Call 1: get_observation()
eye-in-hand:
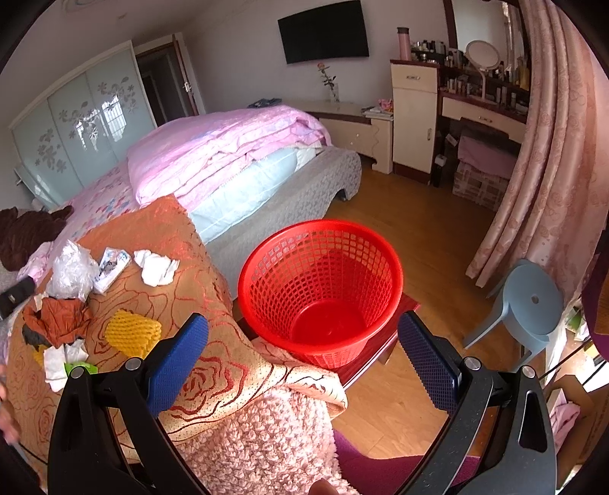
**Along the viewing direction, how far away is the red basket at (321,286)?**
438 millimeters

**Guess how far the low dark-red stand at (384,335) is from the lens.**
388 millimeters

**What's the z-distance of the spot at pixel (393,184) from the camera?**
1390 millimeters

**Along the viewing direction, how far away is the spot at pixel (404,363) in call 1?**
668 millimeters

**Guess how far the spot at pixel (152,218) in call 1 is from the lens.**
372 millimeters

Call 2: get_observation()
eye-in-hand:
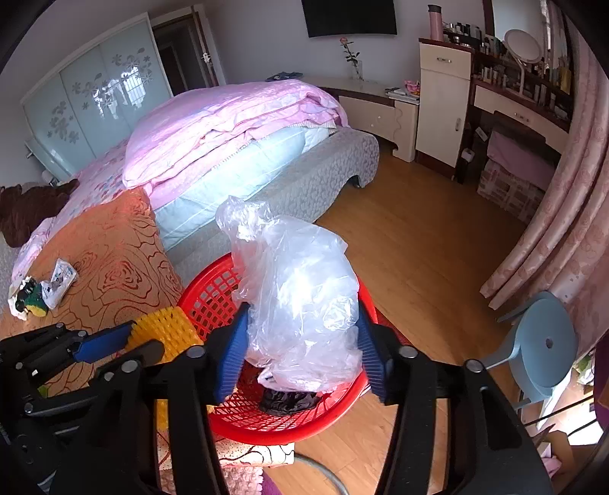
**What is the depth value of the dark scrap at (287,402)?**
231 millimeters

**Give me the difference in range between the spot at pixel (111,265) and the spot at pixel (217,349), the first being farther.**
139 millimeters

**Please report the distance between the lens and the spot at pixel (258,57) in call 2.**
2243 millimeters

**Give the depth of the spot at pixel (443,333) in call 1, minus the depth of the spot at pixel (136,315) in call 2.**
500 millimeters

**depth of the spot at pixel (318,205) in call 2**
981 millimeters

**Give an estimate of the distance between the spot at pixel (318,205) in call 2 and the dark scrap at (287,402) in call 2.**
839 millimeters

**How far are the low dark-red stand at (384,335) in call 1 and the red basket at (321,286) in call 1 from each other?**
151 millimeters

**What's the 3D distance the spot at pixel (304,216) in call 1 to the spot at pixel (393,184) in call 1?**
727 millimeters

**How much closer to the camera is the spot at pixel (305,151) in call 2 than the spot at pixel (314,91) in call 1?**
974 millimeters

